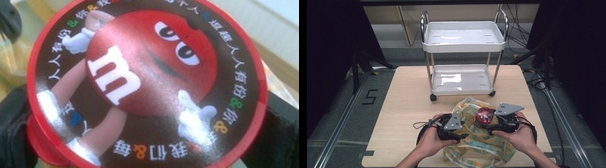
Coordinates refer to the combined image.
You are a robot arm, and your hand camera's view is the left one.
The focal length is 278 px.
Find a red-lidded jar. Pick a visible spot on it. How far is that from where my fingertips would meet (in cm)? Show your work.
Where the fingertips would meet: at (132, 93), depth: about 11.2 cm
Red-lidded jar: at (147, 83), depth: about 7.1 cm
Ahead = object depth - fingertip depth = 7.1 - 11.2 = -4.1 cm
Right of the fingertips: about 0.1 cm
Down from the fingertips: about -0.5 cm
Straight-line distance = sqrt(ahead^2 + right^2 + down^2) = sqrt((-4.1)^2 + 0.1^2 + (-0.5)^2) = 4.1 cm
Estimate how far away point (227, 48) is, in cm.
7.7
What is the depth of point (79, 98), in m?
0.069
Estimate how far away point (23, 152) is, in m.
0.074
